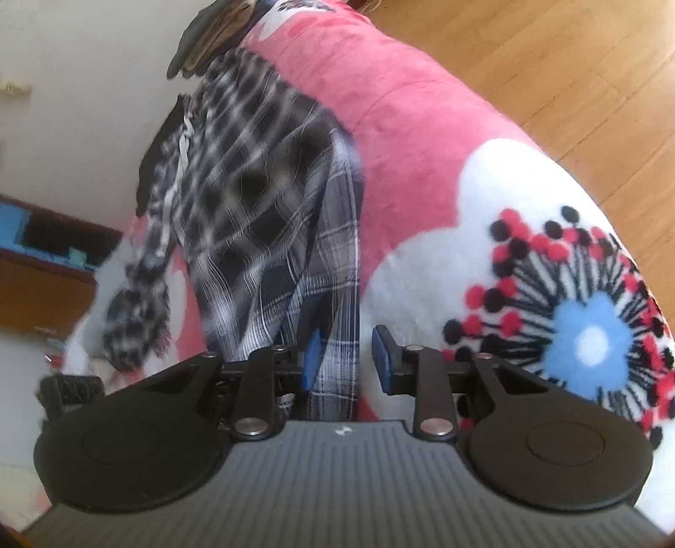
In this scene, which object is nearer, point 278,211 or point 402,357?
point 402,357

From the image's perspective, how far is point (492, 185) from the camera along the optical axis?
5.32 inches

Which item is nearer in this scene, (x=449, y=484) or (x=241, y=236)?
(x=449, y=484)

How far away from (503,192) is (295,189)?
5.81 inches

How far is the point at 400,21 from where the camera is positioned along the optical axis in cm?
95.0

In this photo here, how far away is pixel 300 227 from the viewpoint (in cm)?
21.0

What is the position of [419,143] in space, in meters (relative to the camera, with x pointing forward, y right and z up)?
(0.169, 0.044, 0.076)

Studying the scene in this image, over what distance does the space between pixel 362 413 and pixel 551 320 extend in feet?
0.344

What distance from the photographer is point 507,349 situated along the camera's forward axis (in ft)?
0.382

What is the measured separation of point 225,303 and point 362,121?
7.44 inches

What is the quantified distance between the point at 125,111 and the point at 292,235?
69.30 inches

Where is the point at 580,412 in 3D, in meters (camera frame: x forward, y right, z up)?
(0.054, 0.056, -0.033)

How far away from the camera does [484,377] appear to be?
7.6 centimetres

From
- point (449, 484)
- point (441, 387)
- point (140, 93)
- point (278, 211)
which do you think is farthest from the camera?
point (140, 93)

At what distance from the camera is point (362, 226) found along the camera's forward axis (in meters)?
0.185

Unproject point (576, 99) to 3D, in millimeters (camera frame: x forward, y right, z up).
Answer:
(510, 552, 413)

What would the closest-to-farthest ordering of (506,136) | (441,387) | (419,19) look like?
1. (441,387)
2. (506,136)
3. (419,19)

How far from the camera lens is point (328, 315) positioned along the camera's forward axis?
178 mm

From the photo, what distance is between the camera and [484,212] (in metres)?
0.135

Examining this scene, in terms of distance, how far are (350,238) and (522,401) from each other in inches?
5.26

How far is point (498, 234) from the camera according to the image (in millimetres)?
128

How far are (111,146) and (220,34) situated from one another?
1.415 metres

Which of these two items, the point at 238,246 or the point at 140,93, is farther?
the point at 140,93
